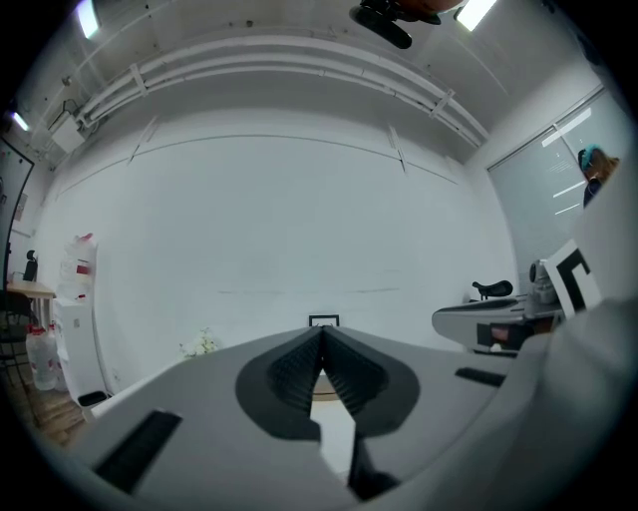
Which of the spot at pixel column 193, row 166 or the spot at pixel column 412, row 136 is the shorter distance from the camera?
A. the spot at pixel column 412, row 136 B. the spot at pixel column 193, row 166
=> B. the spot at pixel column 193, row 166
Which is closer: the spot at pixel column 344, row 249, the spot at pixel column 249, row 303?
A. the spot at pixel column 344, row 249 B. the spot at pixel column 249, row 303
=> B. the spot at pixel column 249, row 303
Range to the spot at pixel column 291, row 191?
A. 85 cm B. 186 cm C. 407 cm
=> A. 85 cm
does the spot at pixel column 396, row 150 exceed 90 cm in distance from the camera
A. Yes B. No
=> A. Yes
